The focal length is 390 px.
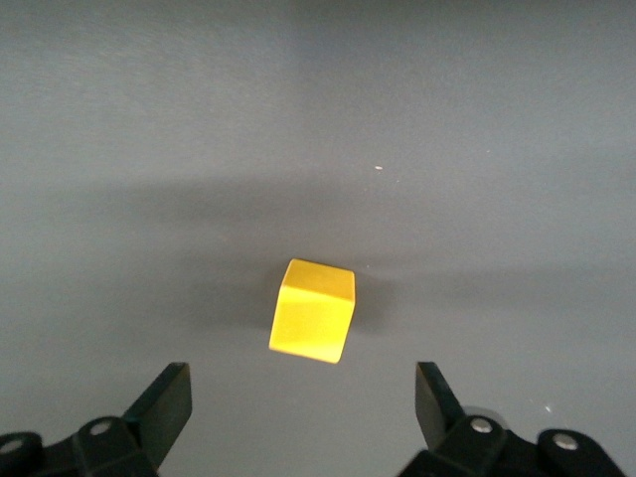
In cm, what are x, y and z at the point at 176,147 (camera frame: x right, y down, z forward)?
(-10.3, -6.6, 27.3)

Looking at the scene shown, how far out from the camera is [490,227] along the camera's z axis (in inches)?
11.08

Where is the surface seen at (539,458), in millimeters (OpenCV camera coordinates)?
(56, 56, 97)

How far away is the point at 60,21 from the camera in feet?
0.824

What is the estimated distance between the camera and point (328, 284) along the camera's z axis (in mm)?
255

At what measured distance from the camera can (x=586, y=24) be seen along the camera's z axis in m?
0.240

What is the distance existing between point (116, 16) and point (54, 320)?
0.244m

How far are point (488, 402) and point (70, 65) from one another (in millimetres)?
414

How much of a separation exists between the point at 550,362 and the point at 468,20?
268 mm

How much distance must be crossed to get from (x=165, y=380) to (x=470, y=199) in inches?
9.04

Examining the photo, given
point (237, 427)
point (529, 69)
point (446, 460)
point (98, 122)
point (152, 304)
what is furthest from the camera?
point (237, 427)

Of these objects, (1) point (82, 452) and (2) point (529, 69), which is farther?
(2) point (529, 69)

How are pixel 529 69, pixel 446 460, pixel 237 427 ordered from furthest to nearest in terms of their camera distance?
1. pixel 237 427
2. pixel 529 69
3. pixel 446 460

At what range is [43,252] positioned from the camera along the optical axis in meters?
0.303

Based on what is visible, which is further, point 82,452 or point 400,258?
point 400,258

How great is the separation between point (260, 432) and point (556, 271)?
0.933 feet

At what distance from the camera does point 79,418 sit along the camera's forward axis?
0.353m

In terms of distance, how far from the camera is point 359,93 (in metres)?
0.258

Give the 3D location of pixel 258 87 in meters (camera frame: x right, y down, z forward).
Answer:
(-0.042, -0.103, 0.259)

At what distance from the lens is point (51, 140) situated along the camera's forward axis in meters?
0.275

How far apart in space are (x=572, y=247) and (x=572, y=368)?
107 mm

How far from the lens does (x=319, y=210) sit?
28.3 cm

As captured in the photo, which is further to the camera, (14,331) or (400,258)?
(14,331)
